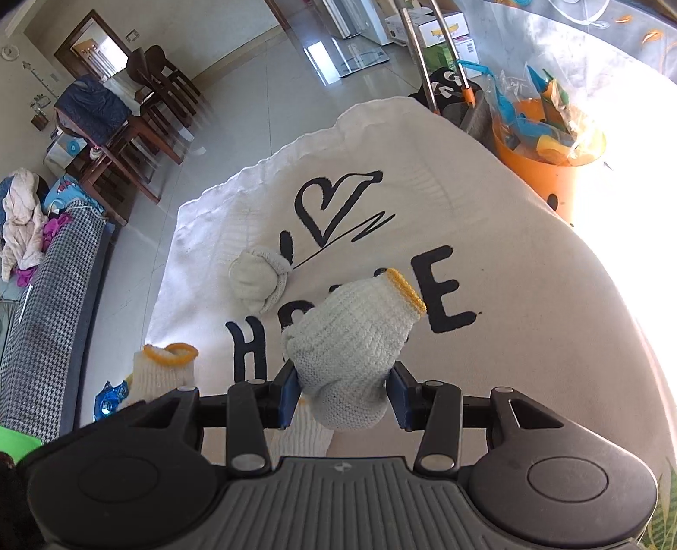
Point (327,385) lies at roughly 12 centimeters from the camera.
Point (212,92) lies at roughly 235 centimeters from the camera.
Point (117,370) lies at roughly 91 centimeters from the camera.
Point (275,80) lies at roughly 172 centimeters from the camera.
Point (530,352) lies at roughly 22 centimeters from the camera.
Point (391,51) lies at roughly 130 centimeters from the camera.
